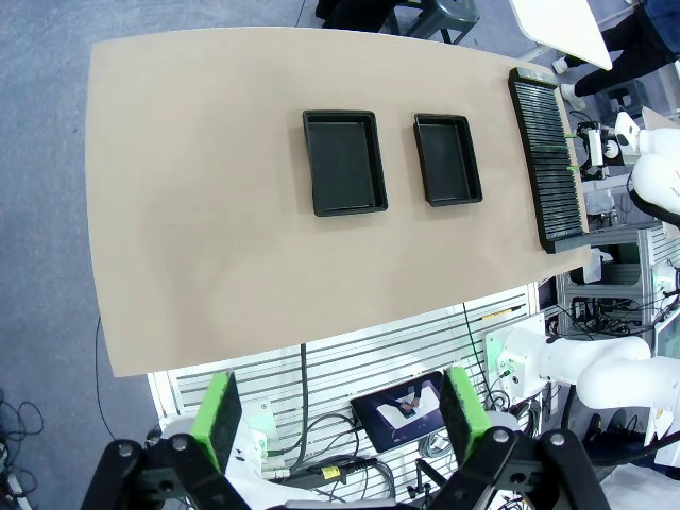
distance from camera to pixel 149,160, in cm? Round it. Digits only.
56
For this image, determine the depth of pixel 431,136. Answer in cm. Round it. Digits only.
75
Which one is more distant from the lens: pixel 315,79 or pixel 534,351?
pixel 534,351
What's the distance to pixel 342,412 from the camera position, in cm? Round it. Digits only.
82
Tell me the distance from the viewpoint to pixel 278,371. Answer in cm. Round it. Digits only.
76
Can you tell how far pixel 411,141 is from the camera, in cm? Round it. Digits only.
74
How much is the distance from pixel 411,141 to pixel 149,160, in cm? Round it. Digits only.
50
